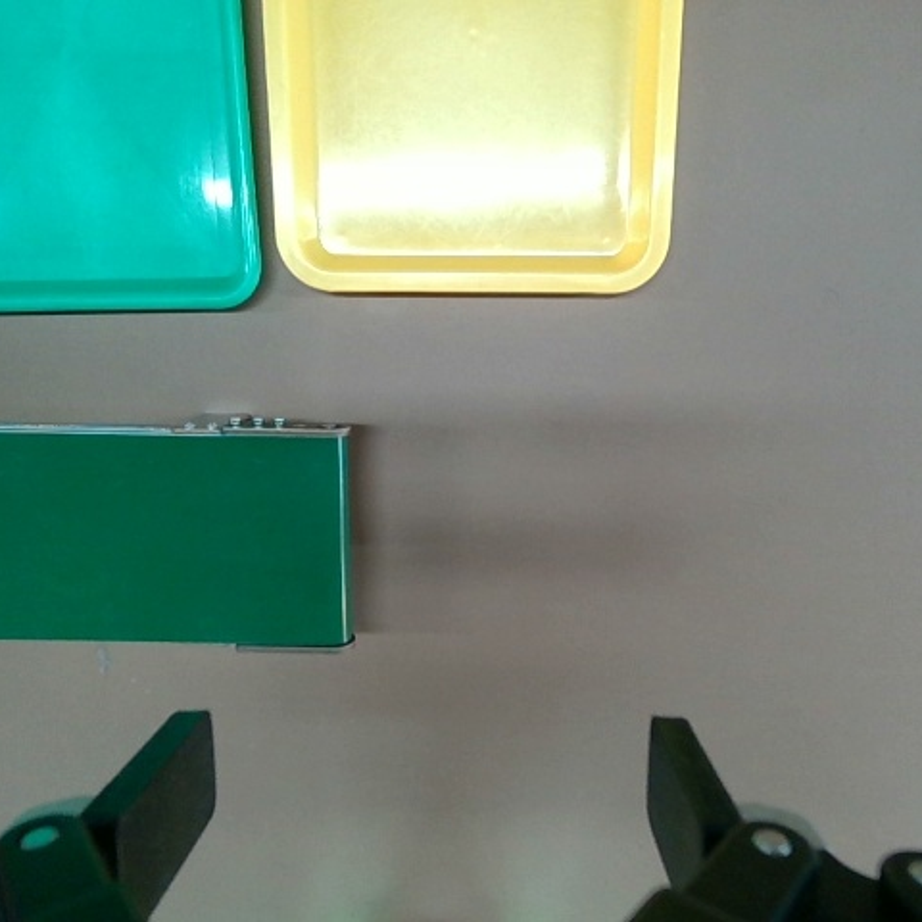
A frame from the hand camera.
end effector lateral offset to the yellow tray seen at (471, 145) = 0.004 meters right.
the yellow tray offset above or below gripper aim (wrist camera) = 0.238 meters up.
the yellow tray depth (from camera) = 0.510 meters.
